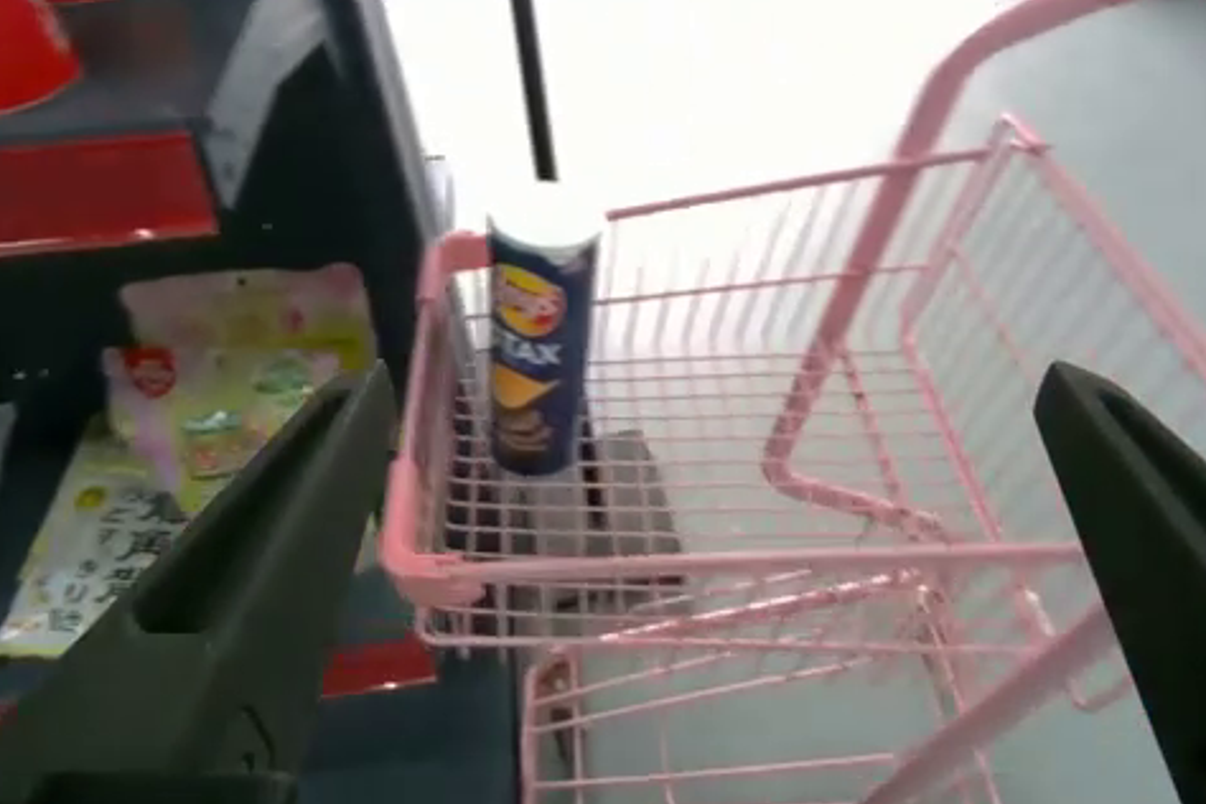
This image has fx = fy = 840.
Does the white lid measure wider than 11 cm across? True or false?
False.

